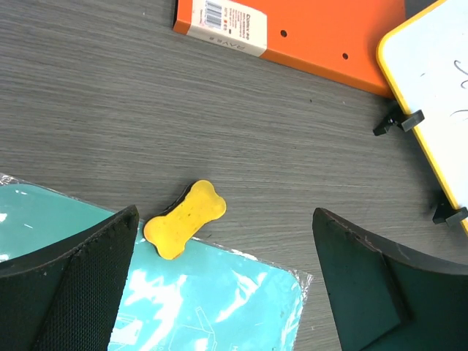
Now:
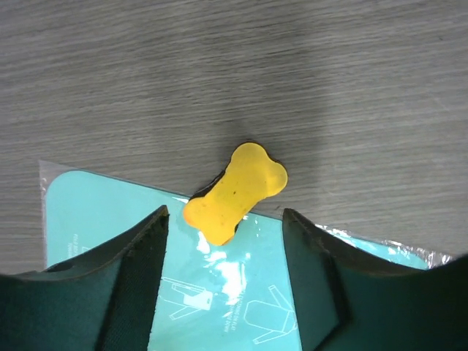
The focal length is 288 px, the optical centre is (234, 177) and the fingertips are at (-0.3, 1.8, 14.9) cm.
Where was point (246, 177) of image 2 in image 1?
[199, 203]
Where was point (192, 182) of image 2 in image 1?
[147, 209]
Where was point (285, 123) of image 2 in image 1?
[221, 175]
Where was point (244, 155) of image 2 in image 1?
[200, 187]
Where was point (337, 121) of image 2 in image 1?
[250, 179]
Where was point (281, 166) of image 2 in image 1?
[222, 199]
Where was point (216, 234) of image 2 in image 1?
[170, 248]
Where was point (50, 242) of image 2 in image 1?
out of view
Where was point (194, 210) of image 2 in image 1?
[154, 226]
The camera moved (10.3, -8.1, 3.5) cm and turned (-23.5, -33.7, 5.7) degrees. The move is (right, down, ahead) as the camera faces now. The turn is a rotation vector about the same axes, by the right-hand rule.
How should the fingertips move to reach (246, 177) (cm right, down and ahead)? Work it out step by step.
In image 1: (199, 203)
Lens distortion: small
Corrected for the turn = (199, 203) rotated by (23.5, 33.7, -5.7) degrees = (381, 68)
Parallax in x = 381 − 246 = 135 px
Pixels from centre = 381 − 234 = 147 px
Depth = (focal length × move right − pixels from centre × move ahead) ÷ parallax = (288 × 10.3 − 147 × 3.5) ÷ 135 = (2966.4 − 514.5) ÷ 135 = 2451.9 ÷ 135 = 18.2 cm
Right of the camera = (x − centre x) × depth ÷ focal length = (246 − 234) × 18.2 ÷ 288 = 0.8 cm
Down from the camera = (y − centre y) × depth ÷ focal length = (177 − 177) × 18.2 ÷ 288 = 0.0 cm
Offset = (right, down, depth) − fingertips = (0.8, 0.0, 18.2) − (-0.3, 1.8, 14.9) = (1.1, -1.8, 3.3) cm
Between the fingers? no
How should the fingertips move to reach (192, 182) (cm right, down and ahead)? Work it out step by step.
In image 1: (147, 209)
Lens distortion: small
Corrected for the turn = (147, 209) rotated by (23.5, 33.7, -5.7) degrees = (321, 84)
Parallax in x = 321 − 192 = 129 px
Pixels from centre = 321 − 234 = 87 px
Depth = (focal length × move right − pixels from centre × move ahead) ÷ parallax = (288 × 10.3 − 87 × 3.5) ÷ 129 = (2966.4 − 304.5) ÷ 129 = 2661.9 ÷ 129 = 20.6 cm
Right of the camera = (x − centre x) × depth ÷ focal length = (192 − 234) × 20.6 ÷ 288 = -3.0 cm
Down from the camera = (y − centre y) × depth ÷ focal length = (182 − 177) × 20.6 ÷ 288 = 0.4 cm
Offset = (right, down, depth) − fingertips = (-3.0, 0.4, 20.6) − (-0.3, 1.8, 14.9) = (-2.7, -1.4, 5.7) cm
Between the fingers? no
